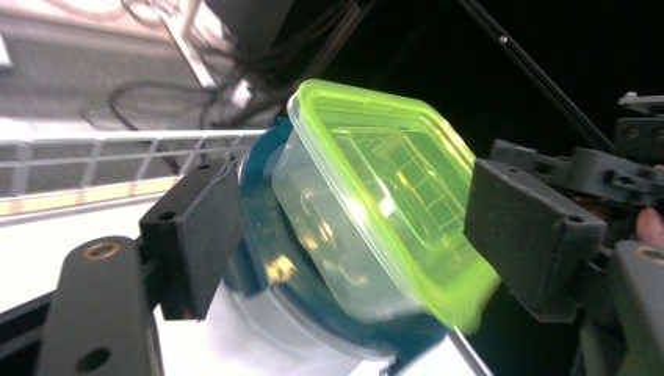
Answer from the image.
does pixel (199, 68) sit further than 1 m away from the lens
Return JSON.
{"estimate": true}
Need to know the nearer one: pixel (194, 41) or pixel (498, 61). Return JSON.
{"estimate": "pixel (498, 61)"}
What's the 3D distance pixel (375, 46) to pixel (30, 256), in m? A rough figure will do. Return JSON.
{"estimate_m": 1.4}
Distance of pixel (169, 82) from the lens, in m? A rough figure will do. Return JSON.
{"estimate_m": 1.7}
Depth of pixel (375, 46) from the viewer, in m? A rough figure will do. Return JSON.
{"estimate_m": 1.4}
